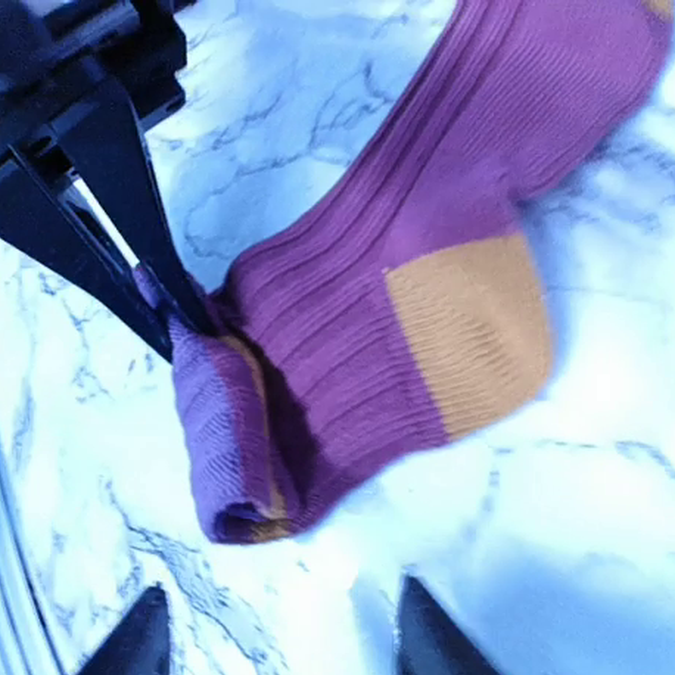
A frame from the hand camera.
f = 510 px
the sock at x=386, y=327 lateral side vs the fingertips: right
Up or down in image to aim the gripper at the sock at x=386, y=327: up
